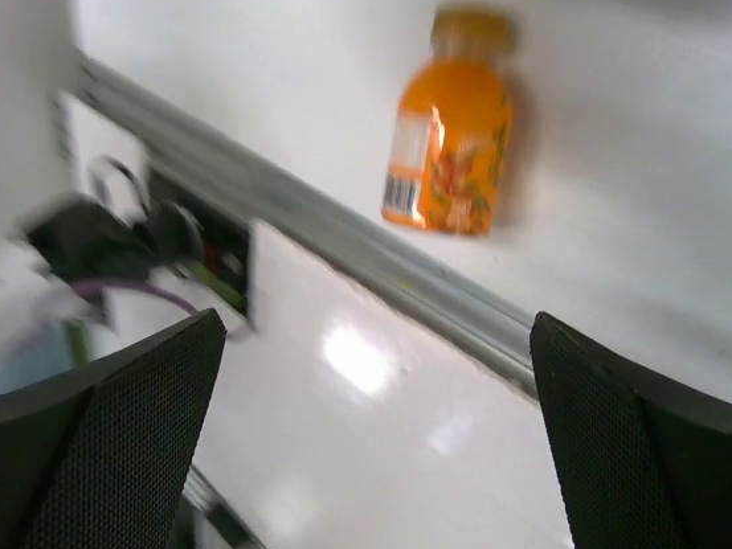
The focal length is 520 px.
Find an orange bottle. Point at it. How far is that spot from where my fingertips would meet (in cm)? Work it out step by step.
Where the fingertips would meet: pixel (375, 322), depth ≈ 14.9 cm
Orange bottle: pixel (454, 117), depth ≈ 25.5 cm
Forward = object depth - fingertip depth = 25.5 - 14.9 = 10.6 cm
Right of the fingertips ≈ 3.5 cm
Down from the fingertips ≈ -8.9 cm
Total distance = sqrt(forward^2 + right^2 + down^2) = sqrt(10.6^2 + 3.5^2 + (-8.9)^2) = 14.3 cm
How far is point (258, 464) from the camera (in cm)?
64.2
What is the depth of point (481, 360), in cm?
36.5
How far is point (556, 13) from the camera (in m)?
0.26
